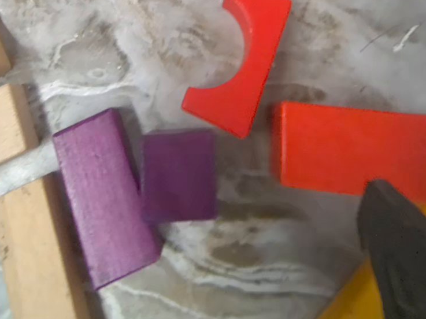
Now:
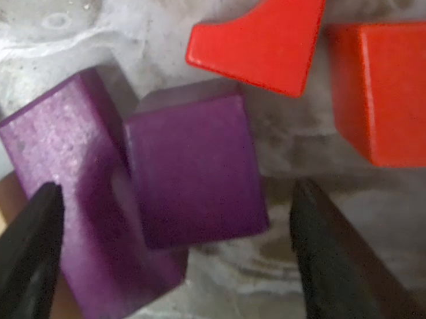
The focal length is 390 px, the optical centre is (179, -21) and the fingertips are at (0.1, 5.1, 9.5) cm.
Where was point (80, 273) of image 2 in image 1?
[91, 244]
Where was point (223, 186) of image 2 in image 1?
[194, 187]
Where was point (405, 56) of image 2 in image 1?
[305, 123]
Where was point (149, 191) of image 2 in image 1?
[150, 186]
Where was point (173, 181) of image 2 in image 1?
[164, 181]
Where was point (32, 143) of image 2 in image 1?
[74, 151]
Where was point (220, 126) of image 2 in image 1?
[198, 150]
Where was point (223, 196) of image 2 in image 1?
[193, 193]
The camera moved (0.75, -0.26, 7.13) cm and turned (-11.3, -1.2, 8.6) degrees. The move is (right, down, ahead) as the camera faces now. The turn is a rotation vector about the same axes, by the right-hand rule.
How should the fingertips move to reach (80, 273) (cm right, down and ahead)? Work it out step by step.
Same point in image 1: (91, 244)
Lens distortion: small
Without the rotation = (91, 244) rotated by (11.3, 1.2, -8.6) degrees = (139, 151)
Disparity in y = 151 - 273 = -122 px
Pixels from centre = 151 - (-21) = 172 px
Depth = (focal length * move down - pixels from centre * move ahead) / disparity = (390 * (-0.26) - 172 * 7.13) / (-122) = (-101.4 - 1226.36) / (-122) = -1327.76 / (-122) = 10.9 cm
Right of the camera ~ -2.8 cm
Down from the camera ~ 7.6 cm
Offset = (right, down, depth) - fingertips = (-2.8, 7.6, 10.9) - (0.1, 5.1, 9.5) = (-2.9, 2.5, 1.4) cm
Would the fingertips close on that exact spot? no
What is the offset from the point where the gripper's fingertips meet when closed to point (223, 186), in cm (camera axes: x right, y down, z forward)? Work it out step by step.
Same point in image 1: (194, 187)
Lens distortion: small, but non-square pixels can throw off triangulation
Depth ~ 8.8 cm
Right of the camera ~ 1.0 cm
Down from the camera ~ 4.4 cm
Offset = (right, down, depth) - fingertips = (1.0, 4.4, 8.8) - (0.1, 5.1, 9.5) = (0.9, -0.7, -0.7) cm
Would the fingertips close on that exact spot? yes
